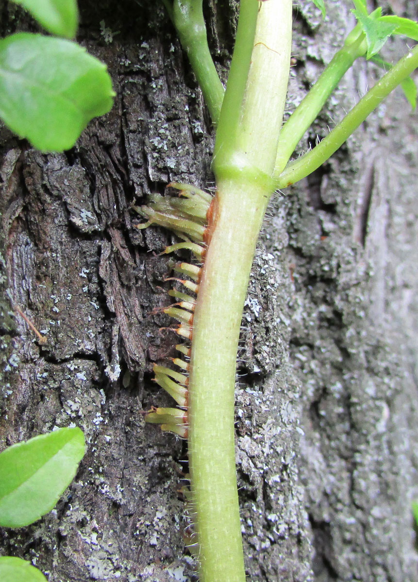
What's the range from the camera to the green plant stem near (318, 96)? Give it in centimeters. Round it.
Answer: Relative to the camera, the green plant stem near (318, 96) sits at a depth of 6 centimeters.
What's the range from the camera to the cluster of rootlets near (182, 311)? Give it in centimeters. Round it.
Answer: Relative to the camera, the cluster of rootlets near (182, 311) sits at a depth of 6 centimeters.
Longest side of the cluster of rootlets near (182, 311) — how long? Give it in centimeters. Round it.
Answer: At full length, the cluster of rootlets near (182, 311) measures close to 2 centimeters.
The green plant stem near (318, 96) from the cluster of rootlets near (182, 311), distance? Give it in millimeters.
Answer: The actual distance between the green plant stem near (318, 96) and the cluster of rootlets near (182, 311) is close to 25 millimeters.
